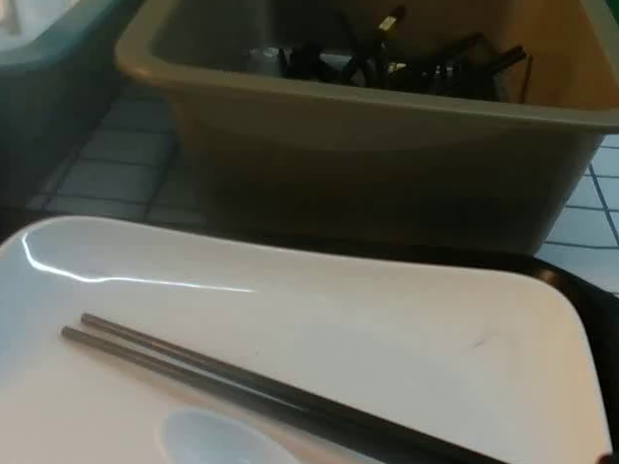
Determine whether the plate @ (399, 329) is located at a distance greater than 26 cm from the camera. Yes.
the depth at the chopsticks @ (331, 417) (cm)? 31.5 cm.
From the camera, how far is the point at (355, 383) (cm)? 33.3 cm.
Give me the difference in range between the point at (604, 11) and the brown bin @ (389, 160), the first being farther. Report lengths in cm. 7.9 cm.
What distance separates the point at (615, 457) from the chopsticks @ (331, 417) (cm)? 21.7 cm.
Check whether the point at (153, 443) lies at a greater depth than the point at (203, 24). No.
Checking: how far is the point at (159, 44) from my camera right now (cm)? 40.1 cm.
Give an estimate of the distance between the brown bin @ (389, 160) and the point at (203, 24). Report lengths in cm. 15.1 cm.
